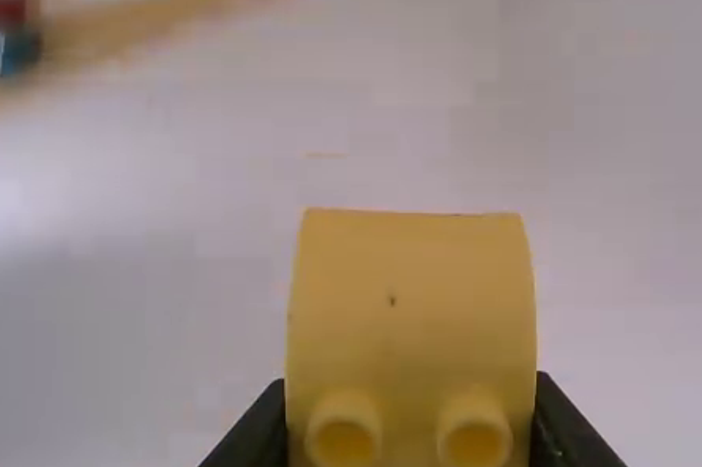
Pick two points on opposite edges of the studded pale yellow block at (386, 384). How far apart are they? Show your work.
True size ≈ 3.3 cm
Endpoints: (286, 384), (533, 384)
Size in the image = 533 - 286 = 247 px
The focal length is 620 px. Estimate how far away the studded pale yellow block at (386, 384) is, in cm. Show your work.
Distance = focal length * true size / size in the image = 620 * 3.3 / 247 = 8.3 cm
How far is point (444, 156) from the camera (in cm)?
19.6
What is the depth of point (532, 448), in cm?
7.9
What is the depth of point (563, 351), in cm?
20.7
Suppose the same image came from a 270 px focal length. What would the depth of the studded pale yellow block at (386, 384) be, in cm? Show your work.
Distance = focal length * true size / size in the image = 270 * 3.3 / 247 = 3.6 cm
